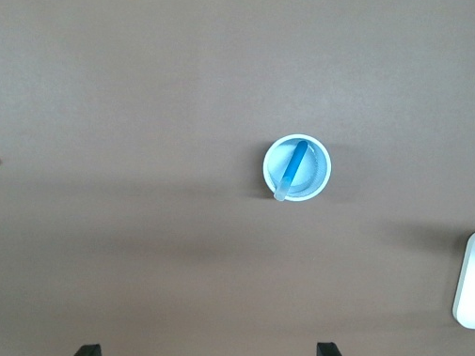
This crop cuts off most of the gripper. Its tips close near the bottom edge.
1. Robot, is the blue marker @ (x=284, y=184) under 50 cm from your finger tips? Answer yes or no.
yes
